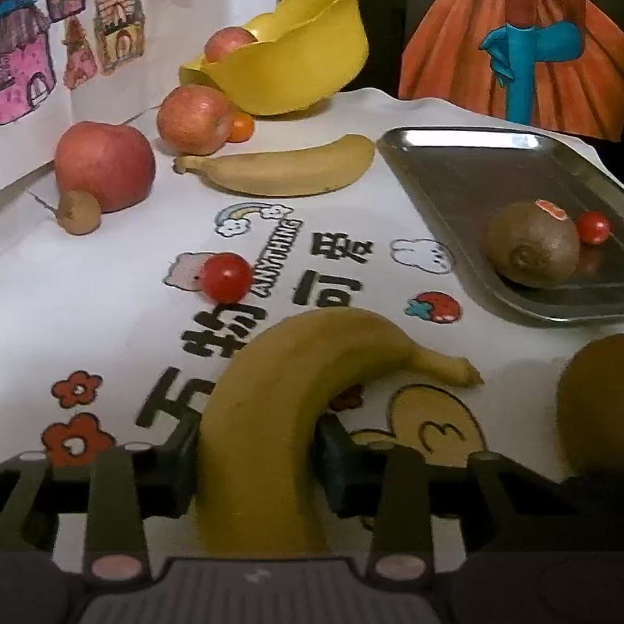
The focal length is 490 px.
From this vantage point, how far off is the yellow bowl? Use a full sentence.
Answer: The yellow bowl has a depth from the camera of 0.414 meters.
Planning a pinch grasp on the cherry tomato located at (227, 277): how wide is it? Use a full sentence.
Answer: A grasp on the cherry tomato located at (227, 277) requires a jaw opening of about 0.025 meters.
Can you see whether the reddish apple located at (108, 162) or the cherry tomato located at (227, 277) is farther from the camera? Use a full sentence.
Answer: Between the reddish apple located at (108, 162) and the cherry tomato located at (227, 277), the greater distance from the camera belongs to the reddish apple.
